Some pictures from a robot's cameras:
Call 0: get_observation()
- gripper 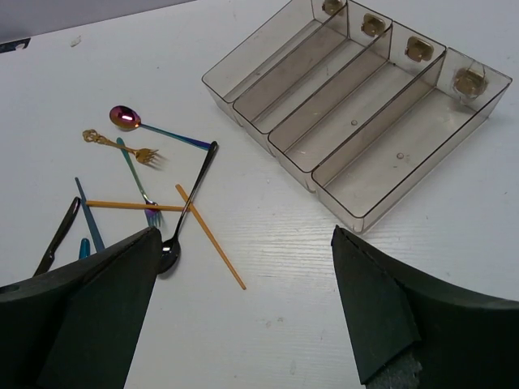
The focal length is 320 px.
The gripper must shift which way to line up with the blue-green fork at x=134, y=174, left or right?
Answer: Left
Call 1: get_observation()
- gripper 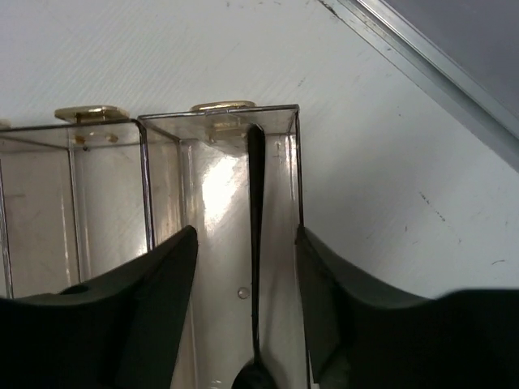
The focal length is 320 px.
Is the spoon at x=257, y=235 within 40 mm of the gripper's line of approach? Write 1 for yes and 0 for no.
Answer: 0
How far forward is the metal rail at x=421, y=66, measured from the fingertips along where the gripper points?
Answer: 125 mm
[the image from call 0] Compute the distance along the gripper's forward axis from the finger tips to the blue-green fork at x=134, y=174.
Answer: 271 mm
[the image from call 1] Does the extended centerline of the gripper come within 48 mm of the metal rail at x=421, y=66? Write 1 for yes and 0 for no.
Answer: 0
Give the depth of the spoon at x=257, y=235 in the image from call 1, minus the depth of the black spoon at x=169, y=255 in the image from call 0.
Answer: -206 mm
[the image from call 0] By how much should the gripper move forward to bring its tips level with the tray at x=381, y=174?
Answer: 196 mm
